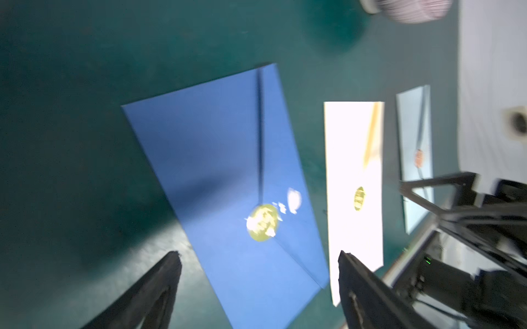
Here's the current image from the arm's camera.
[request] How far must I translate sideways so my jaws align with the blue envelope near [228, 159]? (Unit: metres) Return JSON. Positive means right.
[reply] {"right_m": -0.024}
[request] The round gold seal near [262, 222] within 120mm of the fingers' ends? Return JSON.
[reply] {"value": true}
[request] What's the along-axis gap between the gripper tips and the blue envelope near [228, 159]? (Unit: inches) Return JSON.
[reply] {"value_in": 2.3}
